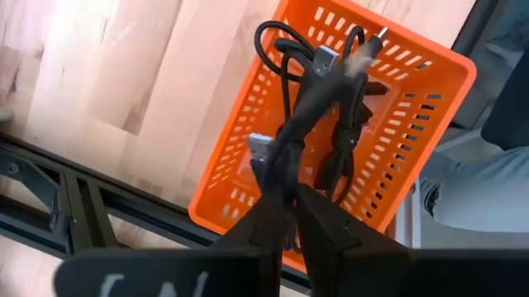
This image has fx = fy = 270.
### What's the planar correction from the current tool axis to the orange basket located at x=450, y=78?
right: 10.1cm, up: 4.2cm

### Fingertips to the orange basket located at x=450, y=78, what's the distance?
~13.0cm

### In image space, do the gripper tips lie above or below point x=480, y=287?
above

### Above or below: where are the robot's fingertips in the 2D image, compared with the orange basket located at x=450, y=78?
below

